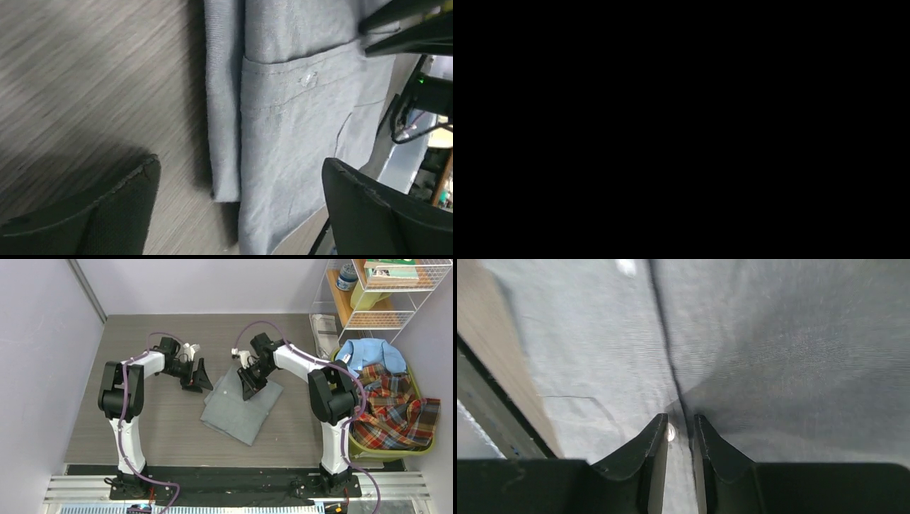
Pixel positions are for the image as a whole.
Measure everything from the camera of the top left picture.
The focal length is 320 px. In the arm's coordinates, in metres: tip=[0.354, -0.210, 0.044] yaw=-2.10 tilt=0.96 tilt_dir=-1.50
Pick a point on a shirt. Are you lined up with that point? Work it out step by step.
Shirt: pixel (306, 46)
Where the gripper would land if lowered vertically: (195, 141)
Offset right in the image ≈ 0.063 m
Offset up in the image ≈ 0.044 m
Image right, in the arm's axes = (cos(yaw), sin(yaw)) = (cos(-2.10), sin(-2.10)) = (-0.505, -0.863)
Image up, in the arm's axes = (-sin(yaw), cos(yaw)) = (0.863, -0.505)
Move = offset right * image right + offset up * image up = 0.063 * (-0.505, -0.863) + 0.044 * (0.863, -0.505) = (0.006, -0.077) m
Target = tip + move = (0.354, -0.210) + (0.006, -0.077) = (0.360, -0.287) m
Distance to move = sqrt(0.006^2 + (-0.077)^2) = 0.077 m
Lined up (within 0.02 m)? 0.077 >= 0.02, so no
